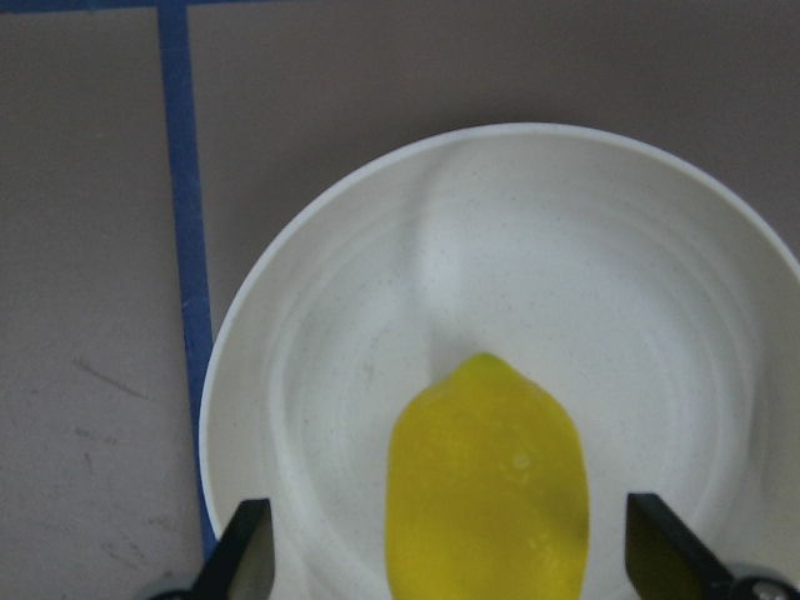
**move needed by the fingertips to reach the plate at (573, 253), gripper frame
Give it in mm. Roughly is fine.**
Right by 44 mm; up by 69 mm; forward by 40 mm

**The lemon at (488, 490) sideways from the fingers: how far in mm? Roughly is fine.**
Right by 9 mm

**Estimate depth: the lemon at (488, 490). Give it in mm. Roughly is fine.**
About 144 mm

